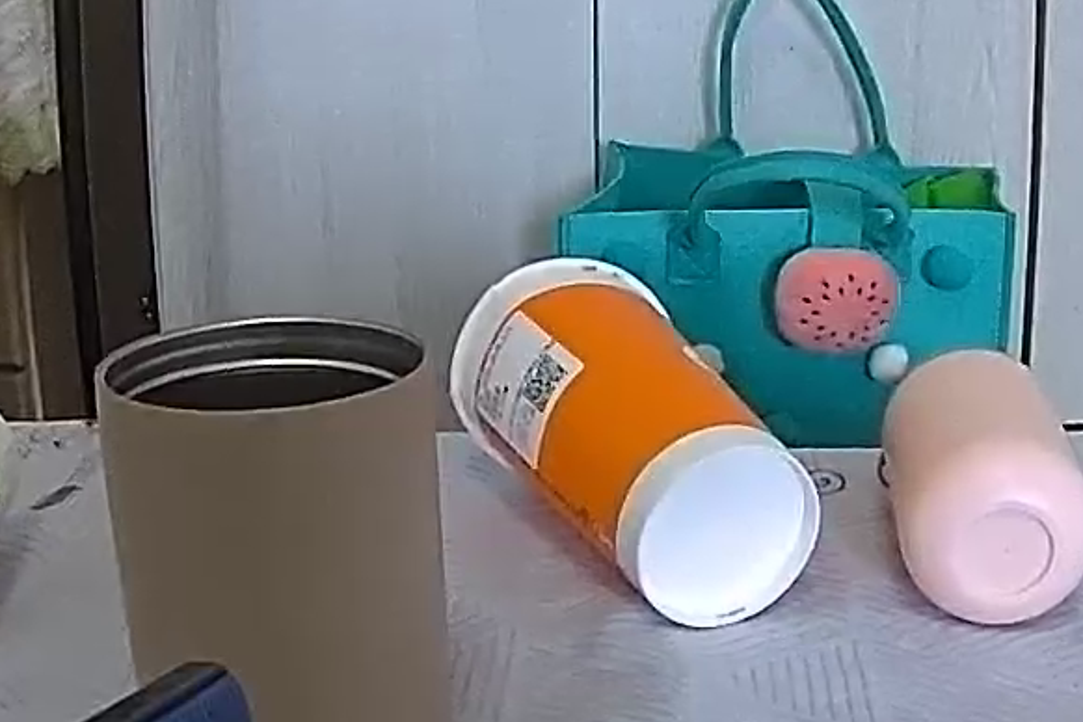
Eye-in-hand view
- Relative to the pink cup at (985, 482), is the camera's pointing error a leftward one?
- Yes
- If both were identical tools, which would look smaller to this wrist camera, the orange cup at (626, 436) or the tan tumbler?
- The orange cup
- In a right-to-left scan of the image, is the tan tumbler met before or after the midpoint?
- After
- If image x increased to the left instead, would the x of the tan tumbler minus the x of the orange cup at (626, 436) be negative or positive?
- Positive
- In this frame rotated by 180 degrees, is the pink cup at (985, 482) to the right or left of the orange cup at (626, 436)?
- Left
